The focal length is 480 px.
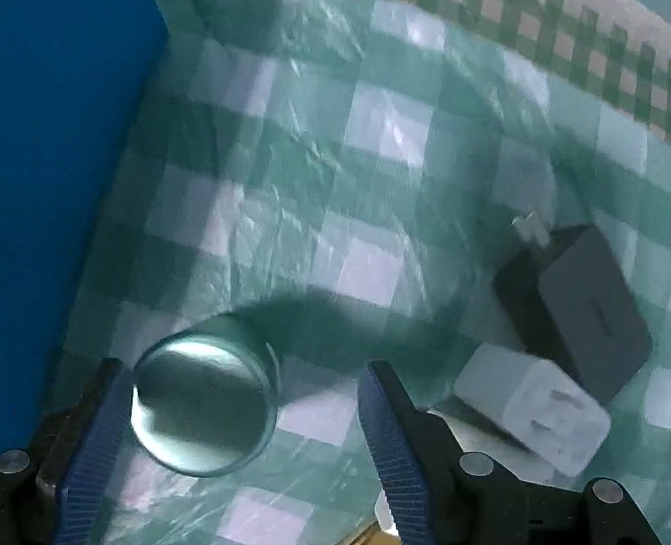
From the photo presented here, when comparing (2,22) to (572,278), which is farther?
(572,278)

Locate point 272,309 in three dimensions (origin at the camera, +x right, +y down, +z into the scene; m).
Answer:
(-0.024, 0.014, 0.183)

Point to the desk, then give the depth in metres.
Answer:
(420, 184), 0.191 metres

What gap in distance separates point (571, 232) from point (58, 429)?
17.6 cm

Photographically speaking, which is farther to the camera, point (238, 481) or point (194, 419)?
point (238, 481)

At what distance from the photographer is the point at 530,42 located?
549 mm

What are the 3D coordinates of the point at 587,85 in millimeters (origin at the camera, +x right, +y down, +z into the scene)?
(361, -247, 558)

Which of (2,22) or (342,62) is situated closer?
(2,22)

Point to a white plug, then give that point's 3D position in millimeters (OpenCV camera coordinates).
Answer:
(536, 420), at (69, 49, 145)

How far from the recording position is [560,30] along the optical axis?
21.61 inches

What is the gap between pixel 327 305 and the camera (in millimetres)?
185

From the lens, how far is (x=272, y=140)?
0.184 m

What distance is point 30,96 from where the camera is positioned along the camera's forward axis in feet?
0.329

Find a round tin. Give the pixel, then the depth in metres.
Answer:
(201, 408), 0.119 metres

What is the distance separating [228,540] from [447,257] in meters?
0.151

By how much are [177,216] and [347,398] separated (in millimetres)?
99

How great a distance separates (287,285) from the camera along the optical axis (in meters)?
0.184

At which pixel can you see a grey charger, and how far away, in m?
(586, 312), 0.160 m

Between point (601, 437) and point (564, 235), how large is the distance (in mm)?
77

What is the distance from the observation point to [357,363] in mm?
187

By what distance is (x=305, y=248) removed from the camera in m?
0.185
